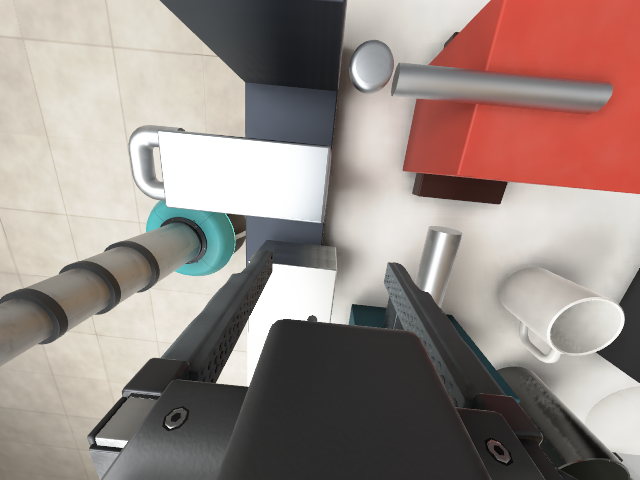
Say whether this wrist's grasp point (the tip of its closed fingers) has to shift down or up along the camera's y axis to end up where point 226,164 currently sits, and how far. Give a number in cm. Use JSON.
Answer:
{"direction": "up", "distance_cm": 6.8}

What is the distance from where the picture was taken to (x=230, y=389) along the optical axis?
0.182ft

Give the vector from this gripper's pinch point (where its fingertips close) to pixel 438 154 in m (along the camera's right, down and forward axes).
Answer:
(0.105, -0.100, 0.050)

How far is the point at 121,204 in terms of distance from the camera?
1299 mm

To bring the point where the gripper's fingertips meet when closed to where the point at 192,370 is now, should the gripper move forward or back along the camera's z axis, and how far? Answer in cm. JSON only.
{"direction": "back", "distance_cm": 9.6}

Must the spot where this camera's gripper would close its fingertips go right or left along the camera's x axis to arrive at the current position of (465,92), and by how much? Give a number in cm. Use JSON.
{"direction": "right", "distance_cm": 9.3}

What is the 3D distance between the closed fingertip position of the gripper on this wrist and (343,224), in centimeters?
19.2

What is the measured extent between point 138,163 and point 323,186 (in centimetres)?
15.2

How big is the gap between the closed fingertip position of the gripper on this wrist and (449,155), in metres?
0.141

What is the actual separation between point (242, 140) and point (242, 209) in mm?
43

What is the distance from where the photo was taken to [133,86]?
1.114m

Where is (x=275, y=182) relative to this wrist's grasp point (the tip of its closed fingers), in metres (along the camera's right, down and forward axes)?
(-0.035, -0.057, -0.017)

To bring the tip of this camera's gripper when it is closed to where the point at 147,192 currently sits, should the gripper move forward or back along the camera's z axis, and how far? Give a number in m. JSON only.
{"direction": "forward", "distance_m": 0.022}

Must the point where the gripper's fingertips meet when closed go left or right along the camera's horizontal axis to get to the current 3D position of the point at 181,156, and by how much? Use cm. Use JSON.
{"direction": "left", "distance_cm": 9.5}

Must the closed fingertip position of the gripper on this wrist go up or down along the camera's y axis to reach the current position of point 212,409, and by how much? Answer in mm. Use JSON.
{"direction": "down", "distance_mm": 18}

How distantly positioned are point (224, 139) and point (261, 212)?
50 mm

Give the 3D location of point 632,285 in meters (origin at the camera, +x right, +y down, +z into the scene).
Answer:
(0.480, 0.070, 0.356)

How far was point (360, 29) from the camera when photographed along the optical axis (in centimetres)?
27.8

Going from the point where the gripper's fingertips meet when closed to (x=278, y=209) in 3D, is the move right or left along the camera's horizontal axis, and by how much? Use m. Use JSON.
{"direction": "left", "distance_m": 0.034}

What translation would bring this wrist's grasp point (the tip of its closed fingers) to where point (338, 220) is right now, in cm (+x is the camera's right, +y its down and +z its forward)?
(2.1, -4.9, 18.3)
